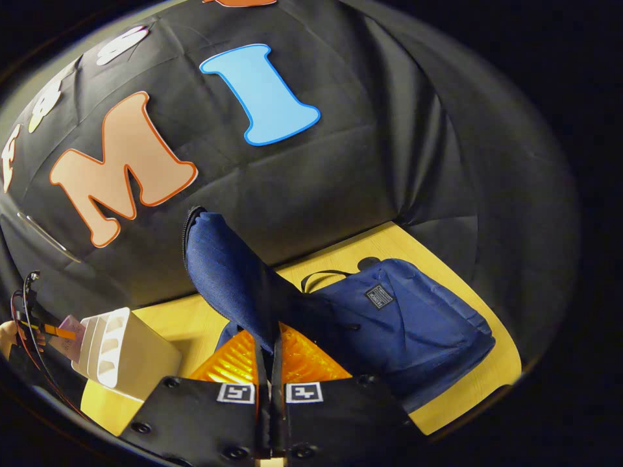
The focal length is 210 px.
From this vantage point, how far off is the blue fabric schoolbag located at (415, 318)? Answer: About 26 cm.
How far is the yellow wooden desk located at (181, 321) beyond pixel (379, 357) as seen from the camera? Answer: About 29 cm.
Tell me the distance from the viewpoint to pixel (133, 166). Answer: About 33 cm.
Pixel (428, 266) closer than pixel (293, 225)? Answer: Yes.
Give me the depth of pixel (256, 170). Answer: About 42 cm.
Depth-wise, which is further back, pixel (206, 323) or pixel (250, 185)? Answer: Pixel (206, 323).
